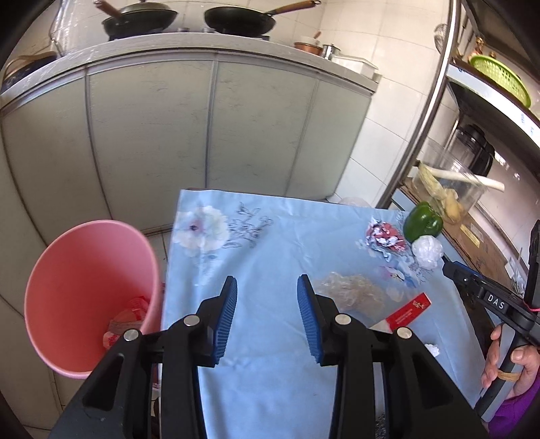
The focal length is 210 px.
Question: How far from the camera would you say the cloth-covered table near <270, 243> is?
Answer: The camera is 11.2 inches from the cloth-covered table near <270, 243>.

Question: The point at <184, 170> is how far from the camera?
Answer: About 26.4 inches from the camera.

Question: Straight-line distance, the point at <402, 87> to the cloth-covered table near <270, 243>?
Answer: 38.1 inches

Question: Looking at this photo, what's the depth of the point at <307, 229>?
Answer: 12.6 inches from the camera.

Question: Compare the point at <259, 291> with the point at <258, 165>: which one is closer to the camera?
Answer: Should be the point at <259, 291>.

